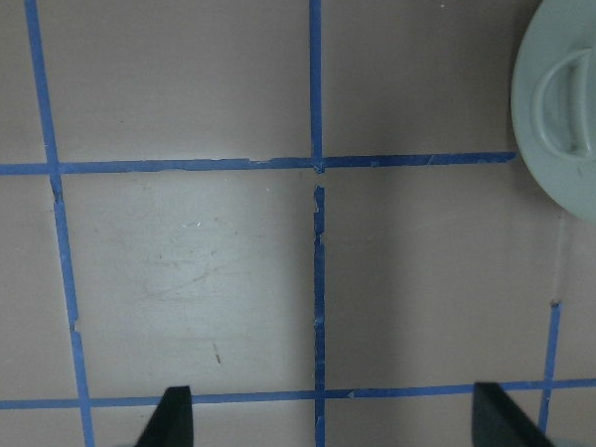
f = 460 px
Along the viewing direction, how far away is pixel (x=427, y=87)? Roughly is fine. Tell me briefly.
Estimated at 0.41m.
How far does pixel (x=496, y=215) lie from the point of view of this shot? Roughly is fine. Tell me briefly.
0.44m from the camera.
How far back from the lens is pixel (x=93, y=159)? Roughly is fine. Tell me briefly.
Somewhere near 0.42m.
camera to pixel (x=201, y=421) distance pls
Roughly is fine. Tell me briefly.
About 0.48m.
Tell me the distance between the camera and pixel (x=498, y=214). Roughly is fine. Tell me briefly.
About 0.44m.
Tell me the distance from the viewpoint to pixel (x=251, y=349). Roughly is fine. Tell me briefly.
About 0.46m.
